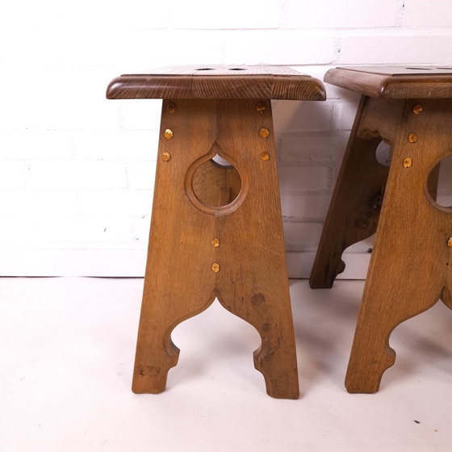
Straight-line distance, the stool leg at [258, 246] to the stool top surface at [218, 83]? [cm] Leave out the unit.
23.9
How long would the stool leg at [258, 246] be if I held it up to a ruler? [cm] Leave out the unit.
42.2
What's the depth of the stool leg at [258, 246] in this frame? [cm] Leave out the unit.
98.3
Estimate the distance from the camera to the stool top surface at [218, 83]. [cm] Leave out the unit.
88.5
